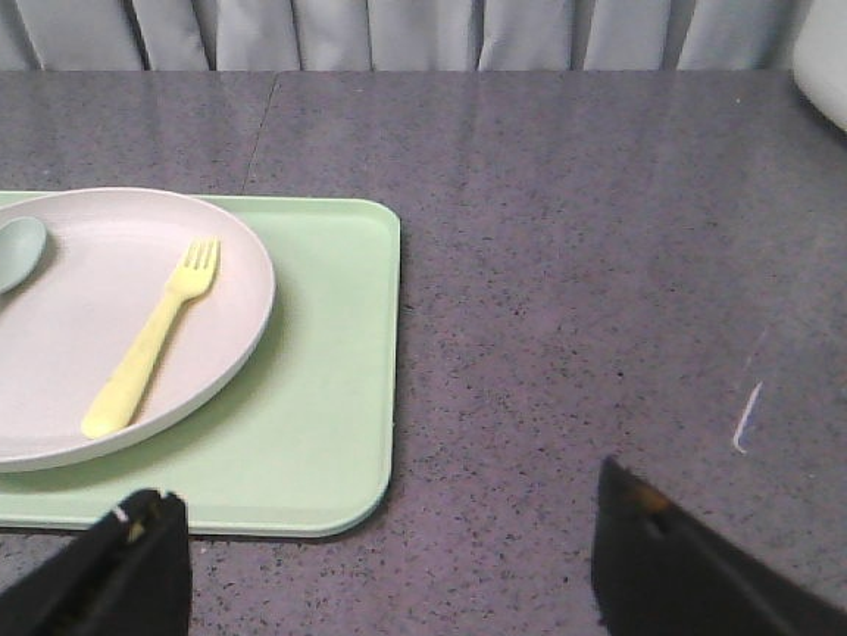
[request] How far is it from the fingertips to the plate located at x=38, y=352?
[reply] About 0.341 meters from the plate located at x=38, y=352.
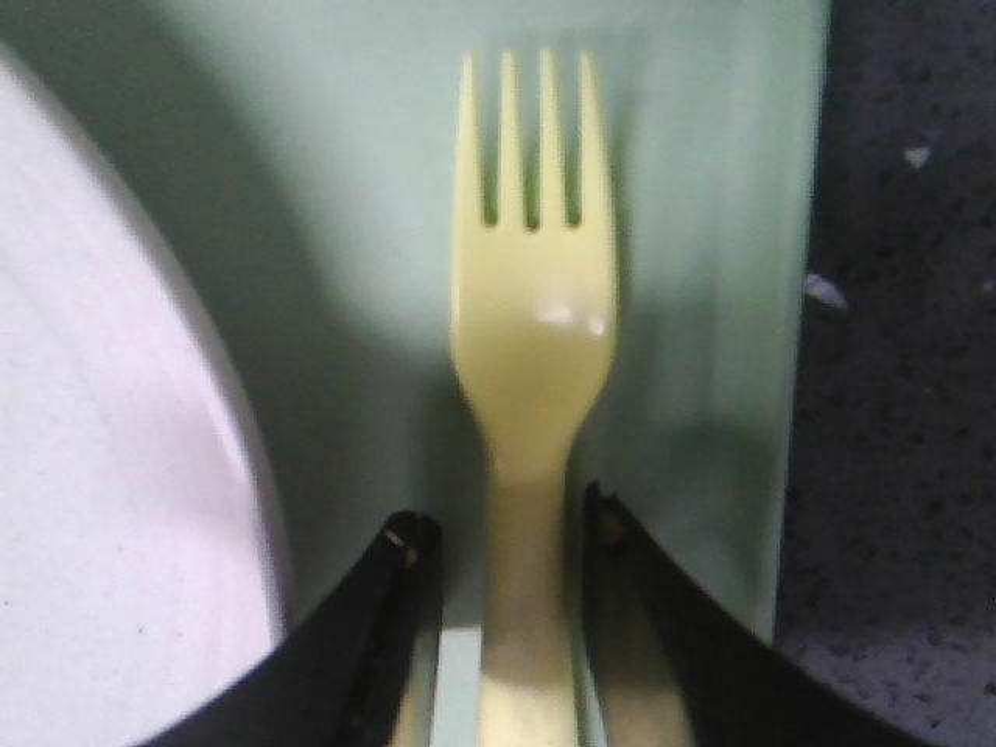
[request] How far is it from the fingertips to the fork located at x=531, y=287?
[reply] About 0.042 meters from the fork located at x=531, y=287.
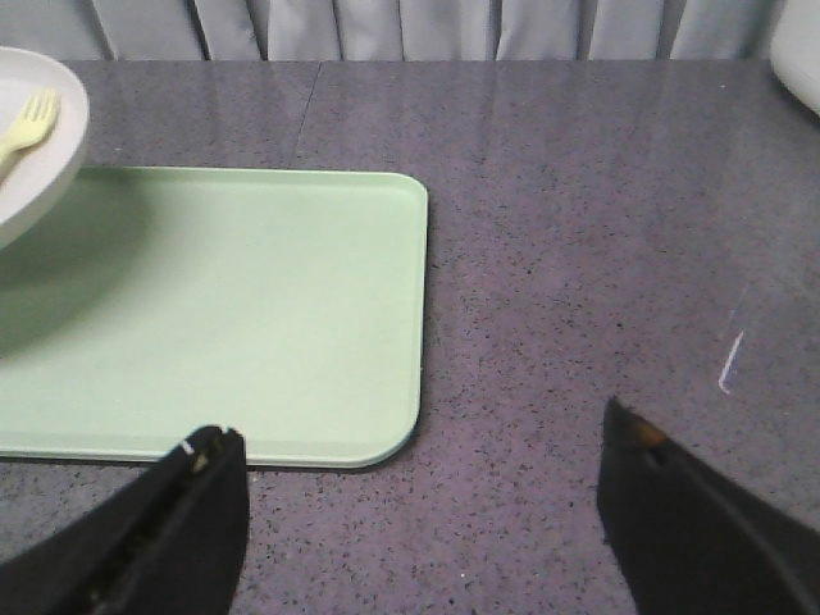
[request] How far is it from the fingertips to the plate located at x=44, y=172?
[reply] About 0.367 meters from the plate located at x=44, y=172.
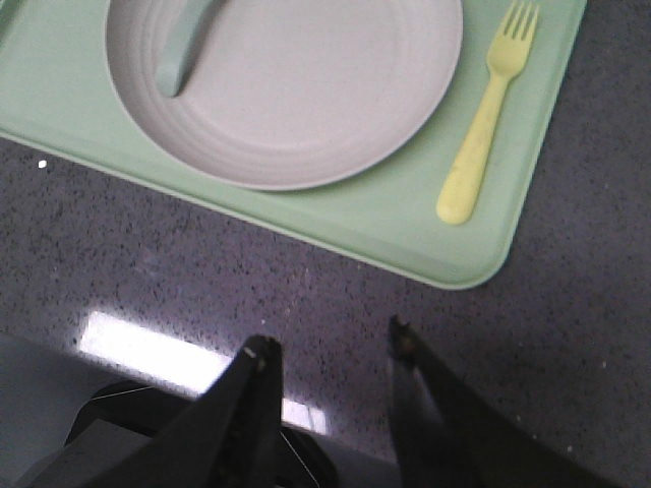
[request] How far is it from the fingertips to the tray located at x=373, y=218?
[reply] About 0.209 meters from the tray located at x=373, y=218.
